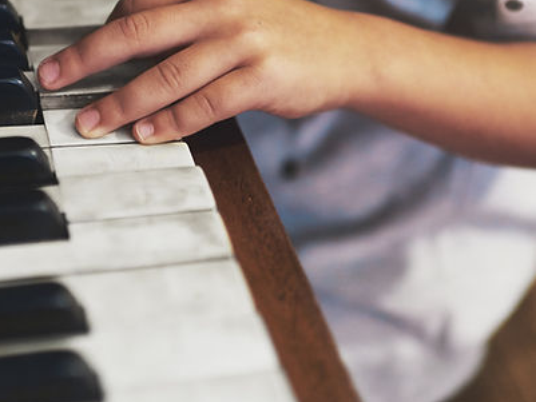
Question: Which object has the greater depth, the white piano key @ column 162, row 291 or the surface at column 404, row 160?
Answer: The surface at column 404, row 160.

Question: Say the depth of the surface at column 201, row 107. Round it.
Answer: 42 cm.

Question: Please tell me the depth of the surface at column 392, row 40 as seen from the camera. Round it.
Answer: 45 cm.

